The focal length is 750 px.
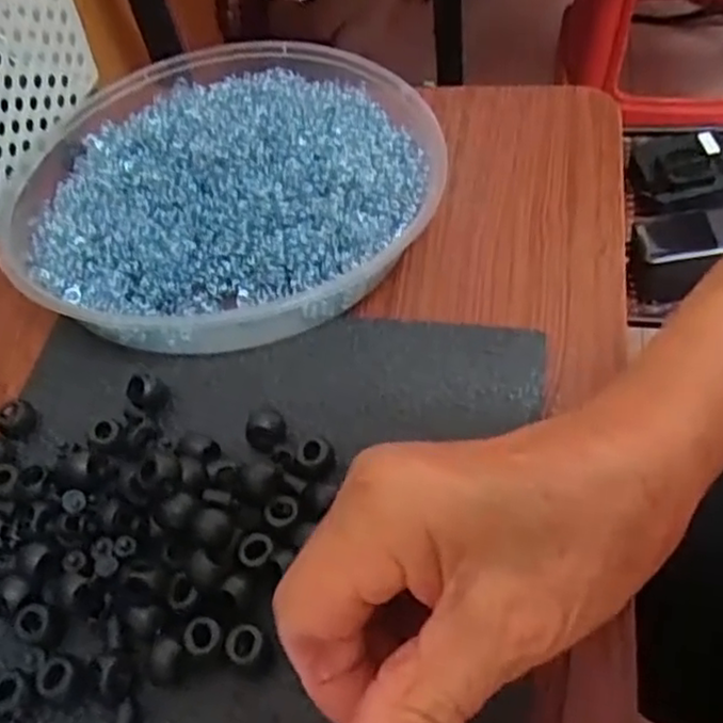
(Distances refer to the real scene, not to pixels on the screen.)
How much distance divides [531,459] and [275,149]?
26.3 centimetres

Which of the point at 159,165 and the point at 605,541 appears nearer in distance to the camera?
the point at 605,541

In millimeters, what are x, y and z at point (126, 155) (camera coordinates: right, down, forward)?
(-126, -111, 401)

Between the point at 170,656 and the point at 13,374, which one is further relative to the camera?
the point at 13,374

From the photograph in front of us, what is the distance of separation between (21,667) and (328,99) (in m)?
0.319

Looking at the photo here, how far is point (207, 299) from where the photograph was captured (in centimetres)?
37.6

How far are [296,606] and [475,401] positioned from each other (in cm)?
16.4

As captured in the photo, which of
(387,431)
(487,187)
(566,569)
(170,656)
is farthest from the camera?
(487,187)

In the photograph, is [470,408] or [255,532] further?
[470,408]

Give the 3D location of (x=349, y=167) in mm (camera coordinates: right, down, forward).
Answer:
(-6, -99, 385)

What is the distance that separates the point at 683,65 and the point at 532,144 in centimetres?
110.2

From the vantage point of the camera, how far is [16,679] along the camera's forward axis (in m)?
0.272

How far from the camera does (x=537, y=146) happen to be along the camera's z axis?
43.5 centimetres

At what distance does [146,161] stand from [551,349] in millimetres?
230

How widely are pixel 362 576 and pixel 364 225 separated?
23.3 centimetres

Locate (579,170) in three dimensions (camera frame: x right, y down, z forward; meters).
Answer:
(0.123, -0.108, 0.425)

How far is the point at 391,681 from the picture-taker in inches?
6.92

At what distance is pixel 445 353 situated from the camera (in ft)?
1.138

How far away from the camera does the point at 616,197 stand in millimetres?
415

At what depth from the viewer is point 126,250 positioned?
0.375 metres

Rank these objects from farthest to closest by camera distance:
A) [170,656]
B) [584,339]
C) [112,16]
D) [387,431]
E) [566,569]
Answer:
[112,16] > [584,339] > [387,431] > [170,656] > [566,569]

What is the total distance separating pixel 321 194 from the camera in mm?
385

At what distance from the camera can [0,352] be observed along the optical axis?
0.390m
